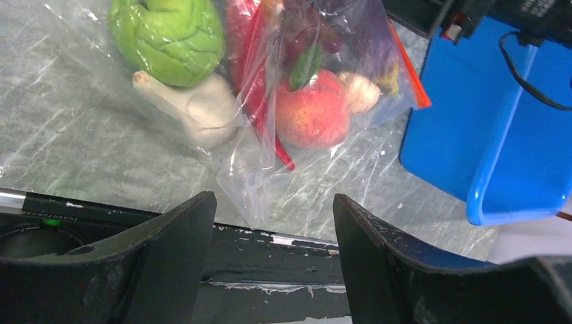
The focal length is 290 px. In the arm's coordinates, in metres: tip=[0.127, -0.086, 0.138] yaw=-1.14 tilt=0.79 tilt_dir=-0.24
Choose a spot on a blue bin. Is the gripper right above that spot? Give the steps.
Blue bin: at (487, 148)
Spot straight below the gripper: (199, 145)
Error right in the image ≈ 0.250 m
Error up in the image ≈ -0.007 m
Image right, in the arm's axes = (cos(yaw), sin(yaw)) = (cos(-1.14), sin(-1.14)) = (0.418, -0.909)
Image up, in the arm's axes = (-sin(yaw), cos(yaw)) = (0.909, 0.418)
Move = error right × image right + error up × image up = 0.250 × (0.418, -0.909) + (-0.007) × (0.909, 0.418) = (0.098, -0.230) m
Goal = tip + move = (0.127, -0.086) + (0.098, -0.230) = (0.225, -0.316) m
Distance to move = √(0.098² + (-0.230)²) = 0.250 m
Lined up (within 0.02 m)? 0.250 ≥ 0.02, so no
